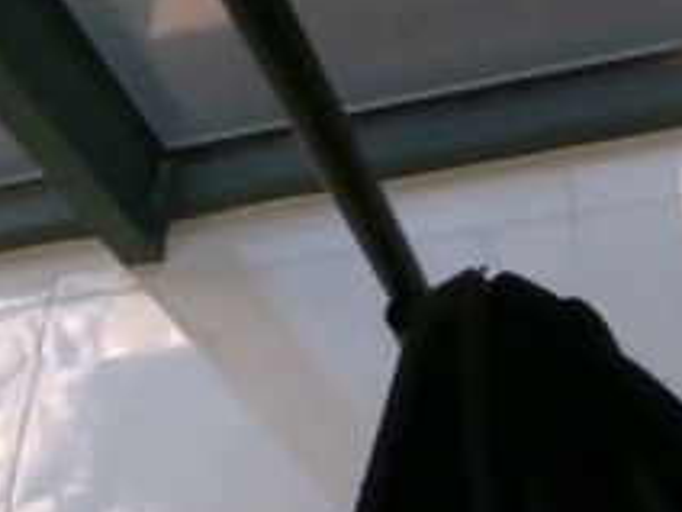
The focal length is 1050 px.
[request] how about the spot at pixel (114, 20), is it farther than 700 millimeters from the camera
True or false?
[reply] true
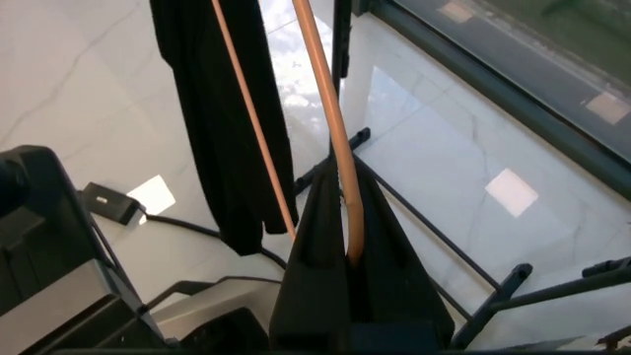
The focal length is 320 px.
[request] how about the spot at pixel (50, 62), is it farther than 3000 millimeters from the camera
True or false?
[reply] false
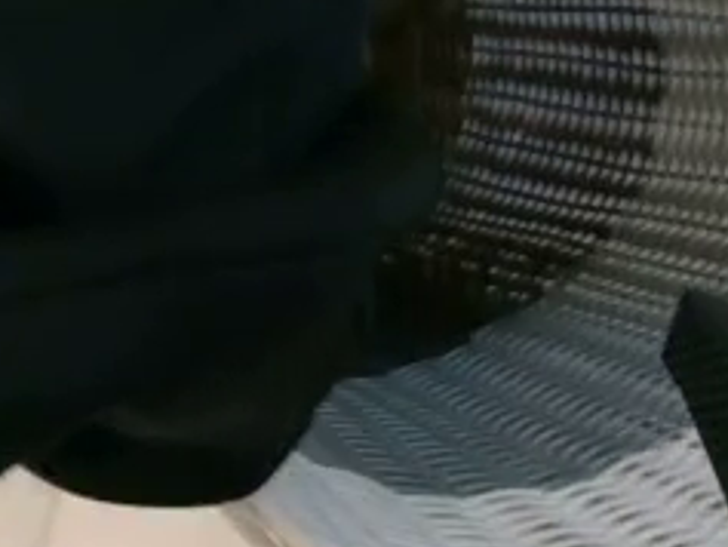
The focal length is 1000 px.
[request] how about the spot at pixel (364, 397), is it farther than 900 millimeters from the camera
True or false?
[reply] false
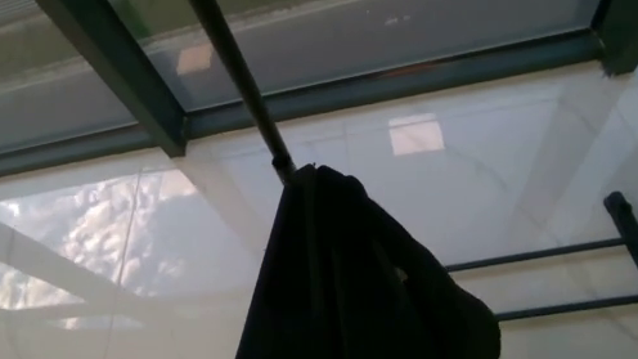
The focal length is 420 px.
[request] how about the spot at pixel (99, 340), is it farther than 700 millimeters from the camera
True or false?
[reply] true
